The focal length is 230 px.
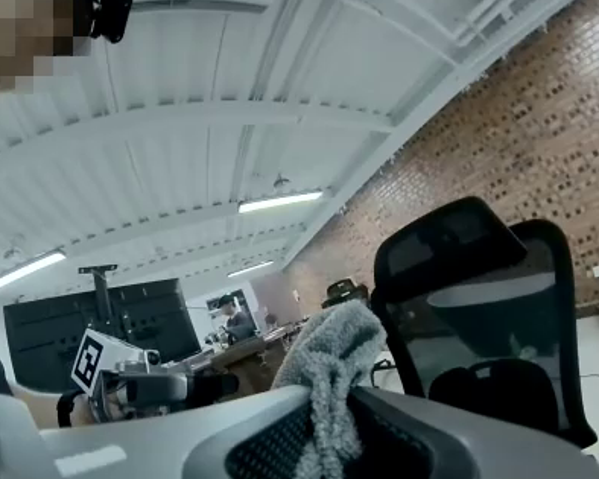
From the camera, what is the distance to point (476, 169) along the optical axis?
1883mm

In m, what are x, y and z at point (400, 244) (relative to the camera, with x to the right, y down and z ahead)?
(0.245, 0.007, 0.526)

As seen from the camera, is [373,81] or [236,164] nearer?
[373,81]

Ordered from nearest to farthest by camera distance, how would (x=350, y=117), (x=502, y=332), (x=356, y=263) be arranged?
1. (x=502, y=332)
2. (x=350, y=117)
3. (x=356, y=263)

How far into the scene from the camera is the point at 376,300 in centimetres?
63.6

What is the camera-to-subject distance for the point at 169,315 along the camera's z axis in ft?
4.883

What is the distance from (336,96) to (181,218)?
2.471 metres

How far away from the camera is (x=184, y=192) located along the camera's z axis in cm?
281.0

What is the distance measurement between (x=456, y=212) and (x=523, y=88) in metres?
2.252

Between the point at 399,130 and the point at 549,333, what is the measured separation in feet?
9.579

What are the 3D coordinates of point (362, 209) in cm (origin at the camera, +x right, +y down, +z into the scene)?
(96.4, -48.6, 348.3)

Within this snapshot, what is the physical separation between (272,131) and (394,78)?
1.422 metres

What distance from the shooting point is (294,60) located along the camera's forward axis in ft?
5.676

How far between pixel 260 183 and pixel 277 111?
128.9 cm

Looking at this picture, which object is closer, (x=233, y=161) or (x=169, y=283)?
(x=169, y=283)

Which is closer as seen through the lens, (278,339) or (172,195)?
(278,339)

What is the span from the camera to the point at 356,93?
2262 mm

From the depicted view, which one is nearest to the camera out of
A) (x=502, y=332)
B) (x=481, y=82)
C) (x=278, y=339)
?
(x=502, y=332)

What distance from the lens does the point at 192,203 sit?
10.072 ft

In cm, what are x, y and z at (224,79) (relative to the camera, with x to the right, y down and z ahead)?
(-63.5, -128.9, 171.4)

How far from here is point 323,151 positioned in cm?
303.0

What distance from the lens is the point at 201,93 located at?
175.3 cm

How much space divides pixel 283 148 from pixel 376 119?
1177 mm
